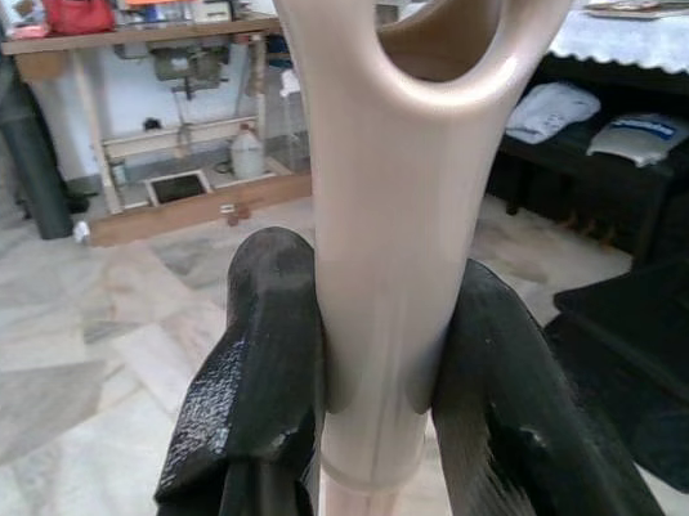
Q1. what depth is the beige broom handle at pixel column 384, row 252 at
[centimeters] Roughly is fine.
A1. 6 centimeters.

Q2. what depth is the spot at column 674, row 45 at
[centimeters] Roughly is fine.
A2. 108 centimeters.

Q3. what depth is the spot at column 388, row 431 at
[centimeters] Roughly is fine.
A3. 9 centimeters.

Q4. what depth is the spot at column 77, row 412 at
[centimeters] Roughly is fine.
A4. 114 centimeters.

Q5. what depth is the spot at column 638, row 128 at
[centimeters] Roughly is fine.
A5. 120 centimeters.

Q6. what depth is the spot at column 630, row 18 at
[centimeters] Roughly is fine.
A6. 114 centimeters.

